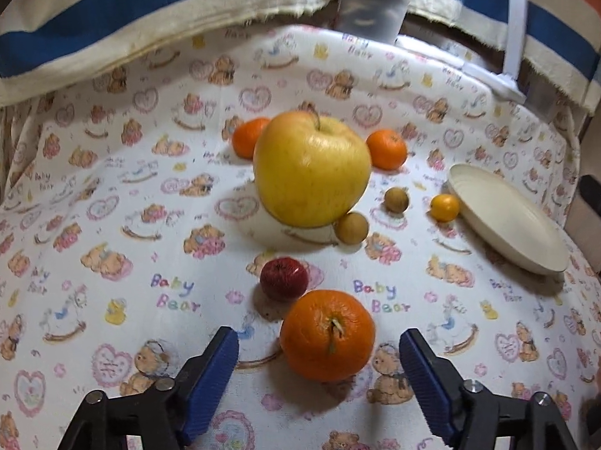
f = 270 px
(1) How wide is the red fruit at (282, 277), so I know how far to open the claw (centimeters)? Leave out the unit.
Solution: 3
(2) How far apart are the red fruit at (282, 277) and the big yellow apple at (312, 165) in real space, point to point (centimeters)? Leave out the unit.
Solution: 7
